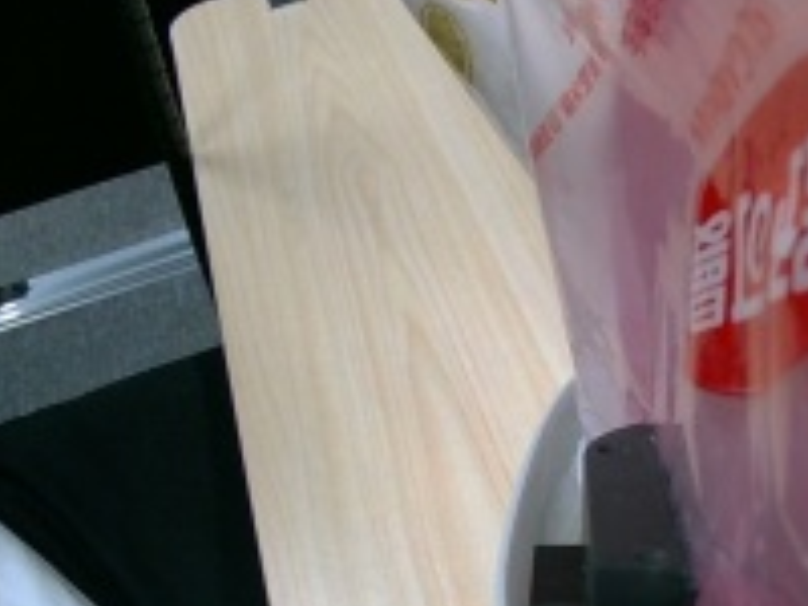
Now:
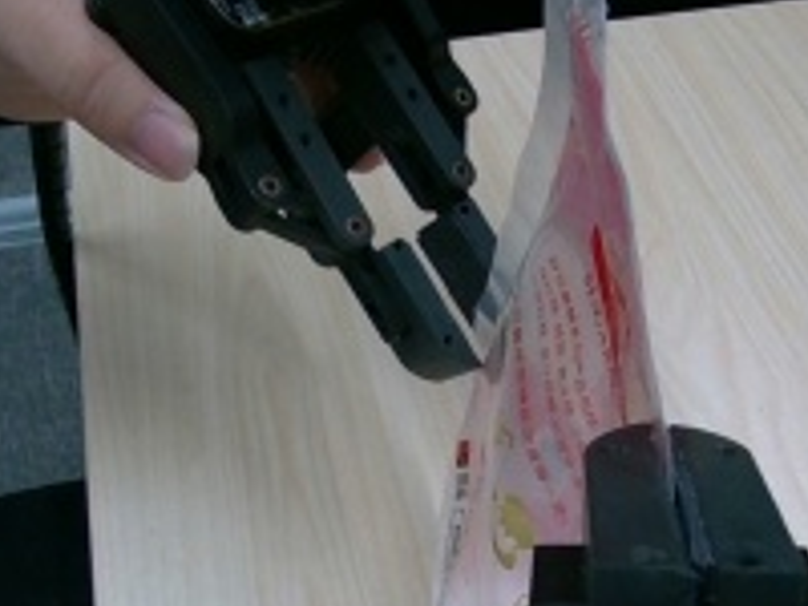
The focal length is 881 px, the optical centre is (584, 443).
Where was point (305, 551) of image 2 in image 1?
[406, 296]
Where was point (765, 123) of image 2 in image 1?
out of view
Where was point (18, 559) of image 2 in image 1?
[174, 402]
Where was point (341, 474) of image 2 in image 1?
[432, 237]
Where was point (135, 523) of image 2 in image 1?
[260, 297]
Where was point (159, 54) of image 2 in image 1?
out of view
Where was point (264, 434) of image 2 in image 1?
[362, 220]
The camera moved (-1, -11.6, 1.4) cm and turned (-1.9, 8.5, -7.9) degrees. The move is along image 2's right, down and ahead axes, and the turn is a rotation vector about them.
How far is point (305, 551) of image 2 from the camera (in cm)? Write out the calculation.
Same point in image 1: (406, 296)
Lens distortion: small
With the camera's turn undone = (406, 296) rotated by (1.9, -8.5, 7.9) degrees = (289, 226)
Disparity in y = 226 - 551 = -325 px
Pixels from centre = 226 - 443 = -217 px
Depth = (focal length * move down - pixels from centre * move ahead) / disparity = (881 * (-11.6) - (-217) * 1.4) / (-325) = (-10219.6 - (-303.8)) / (-325) = -9915.8 / (-325) = 30.5 cm
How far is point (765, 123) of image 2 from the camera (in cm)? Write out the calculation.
Same point in image 1: out of view, so can't triangulate
Estimated depth: about 46.4 cm
